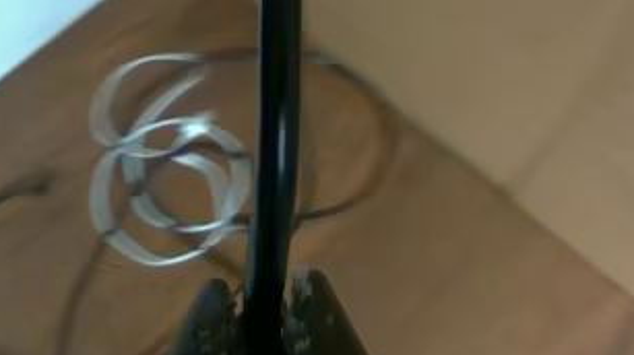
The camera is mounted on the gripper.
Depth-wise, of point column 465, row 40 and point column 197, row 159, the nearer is point column 465, row 40.
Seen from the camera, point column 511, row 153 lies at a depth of 52.6 cm.
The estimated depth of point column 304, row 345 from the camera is 7.6 cm.
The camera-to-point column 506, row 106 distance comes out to 48.0 cm.
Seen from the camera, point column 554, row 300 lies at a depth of 54.5 cm.
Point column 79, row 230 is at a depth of 57.0 cm.
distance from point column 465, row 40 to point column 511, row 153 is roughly 11.4 cm
